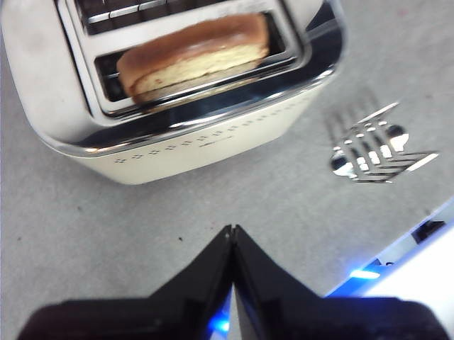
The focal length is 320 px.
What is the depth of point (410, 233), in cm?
41.5
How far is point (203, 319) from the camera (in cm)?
7.2
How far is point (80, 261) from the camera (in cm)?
37.3
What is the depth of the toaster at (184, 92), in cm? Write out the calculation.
True size ≈ 22.1 cm
Opposite edges: (18, 92), (319, 92)
Apparent size = 319 - 18 = 301 px
Depth = focal length · true size / apparent size = 320 · 22.1 / 301 = 23.5 cm
